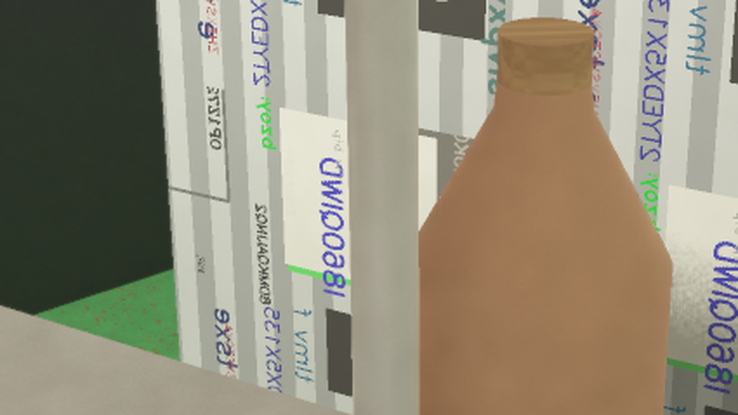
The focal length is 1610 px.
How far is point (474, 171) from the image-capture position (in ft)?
1.652

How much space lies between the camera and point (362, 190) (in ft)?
1.494

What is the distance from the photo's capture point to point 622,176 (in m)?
0.506

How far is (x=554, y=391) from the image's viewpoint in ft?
1.631

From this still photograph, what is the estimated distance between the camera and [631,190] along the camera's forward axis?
50.9 cm

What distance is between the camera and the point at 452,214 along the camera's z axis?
50.7cm

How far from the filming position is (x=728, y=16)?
0.674m

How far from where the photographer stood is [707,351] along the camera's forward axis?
2.418ft
